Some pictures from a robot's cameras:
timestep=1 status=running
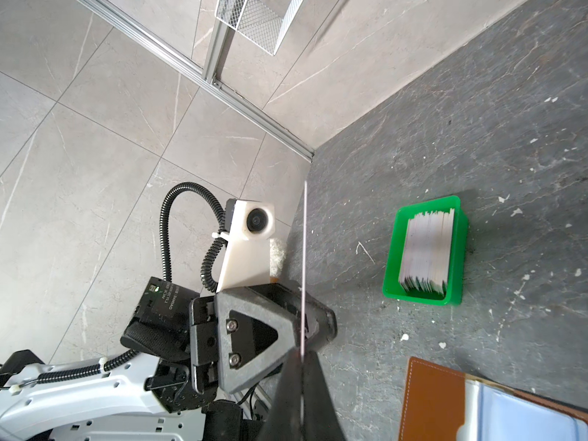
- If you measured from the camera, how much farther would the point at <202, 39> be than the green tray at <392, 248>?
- 356 millimetres.
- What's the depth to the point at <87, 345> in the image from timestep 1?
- 611 millimetres.
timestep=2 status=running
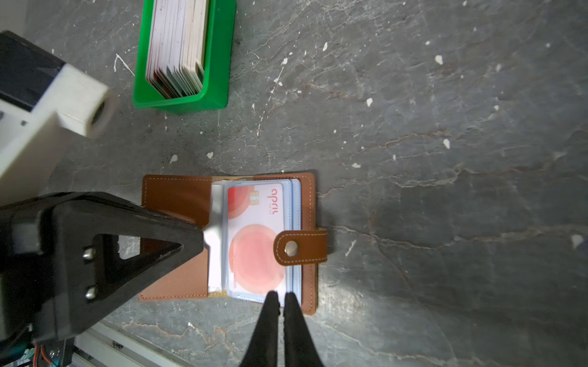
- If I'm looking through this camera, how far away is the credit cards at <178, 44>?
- 176 millimetres.
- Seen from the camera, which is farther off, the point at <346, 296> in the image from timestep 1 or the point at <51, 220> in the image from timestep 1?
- The point at <51, 220> in the image from timestep 1.
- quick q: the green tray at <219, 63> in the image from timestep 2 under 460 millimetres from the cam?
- Yes.
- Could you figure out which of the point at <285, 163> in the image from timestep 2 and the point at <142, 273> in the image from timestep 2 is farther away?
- The point at <285, 163> in the image from timestep 2.
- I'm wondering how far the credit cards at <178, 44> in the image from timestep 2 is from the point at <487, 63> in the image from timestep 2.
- 230 millimetres.
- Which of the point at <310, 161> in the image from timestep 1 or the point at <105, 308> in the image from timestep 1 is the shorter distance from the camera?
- The point at <105, 308> in the image from timestep 1.
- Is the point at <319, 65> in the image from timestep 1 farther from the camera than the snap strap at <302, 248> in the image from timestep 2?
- Yes.
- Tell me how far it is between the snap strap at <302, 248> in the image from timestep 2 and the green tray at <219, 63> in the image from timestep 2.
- 171 millimetres.
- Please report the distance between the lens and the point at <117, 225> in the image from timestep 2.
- 125 millimetres.
